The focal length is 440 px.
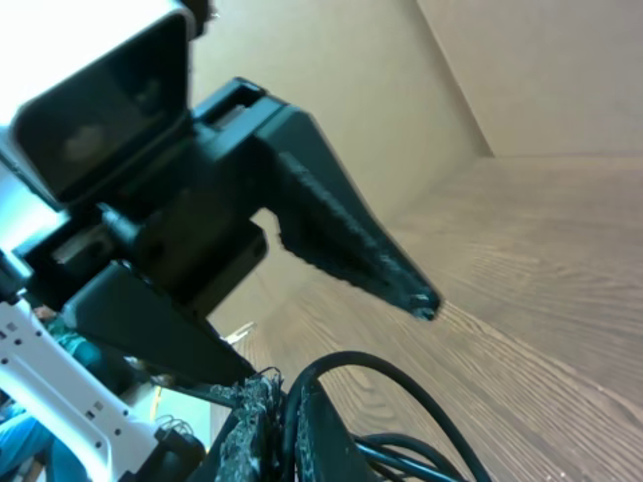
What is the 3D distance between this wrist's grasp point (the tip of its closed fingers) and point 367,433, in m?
0.466

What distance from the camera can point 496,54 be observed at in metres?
0.794

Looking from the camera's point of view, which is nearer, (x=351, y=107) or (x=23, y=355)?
(x=23, y=355)

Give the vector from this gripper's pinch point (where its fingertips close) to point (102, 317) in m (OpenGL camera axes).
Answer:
(-0.053, 0.014, -0.017)

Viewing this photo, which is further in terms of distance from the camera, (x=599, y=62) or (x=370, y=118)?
(x=370, y=118)

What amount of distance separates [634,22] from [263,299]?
0.823 meters

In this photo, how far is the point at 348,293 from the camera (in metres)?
0.864

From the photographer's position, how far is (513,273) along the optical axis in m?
0.614

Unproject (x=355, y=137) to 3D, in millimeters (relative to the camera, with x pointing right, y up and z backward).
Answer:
(80, 248, -1044)

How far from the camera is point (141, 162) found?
12.8cm

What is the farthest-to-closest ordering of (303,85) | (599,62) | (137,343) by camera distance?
(303,85) → (599,62) → (137,343)

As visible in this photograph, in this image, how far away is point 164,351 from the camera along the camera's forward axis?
0.116 m

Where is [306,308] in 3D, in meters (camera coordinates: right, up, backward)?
(-0.034, -0.143, -0.921)

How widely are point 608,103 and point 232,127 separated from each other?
2.339ft

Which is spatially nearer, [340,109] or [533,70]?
[533,70]

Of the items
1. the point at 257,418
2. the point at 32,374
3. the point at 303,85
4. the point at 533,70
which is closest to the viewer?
the point at 257,418

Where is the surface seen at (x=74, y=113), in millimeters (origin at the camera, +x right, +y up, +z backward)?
(-50, 26, -85)

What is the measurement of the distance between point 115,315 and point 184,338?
1.9 centimetres

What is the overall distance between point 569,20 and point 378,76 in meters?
0.458

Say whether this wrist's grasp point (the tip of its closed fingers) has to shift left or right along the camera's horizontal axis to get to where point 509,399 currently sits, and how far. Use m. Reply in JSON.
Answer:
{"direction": "right", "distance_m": 0.192}

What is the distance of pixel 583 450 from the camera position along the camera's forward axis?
0.363 m

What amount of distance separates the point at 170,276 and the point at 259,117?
6.3cm

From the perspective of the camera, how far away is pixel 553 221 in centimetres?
66.7

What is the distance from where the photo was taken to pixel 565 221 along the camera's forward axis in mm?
649

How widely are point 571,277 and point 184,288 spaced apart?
0.522m

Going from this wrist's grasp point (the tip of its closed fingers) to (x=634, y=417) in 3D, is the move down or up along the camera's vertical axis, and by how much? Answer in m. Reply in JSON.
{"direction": "down", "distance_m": 0.108}

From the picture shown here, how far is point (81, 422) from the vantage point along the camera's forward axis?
380 mm
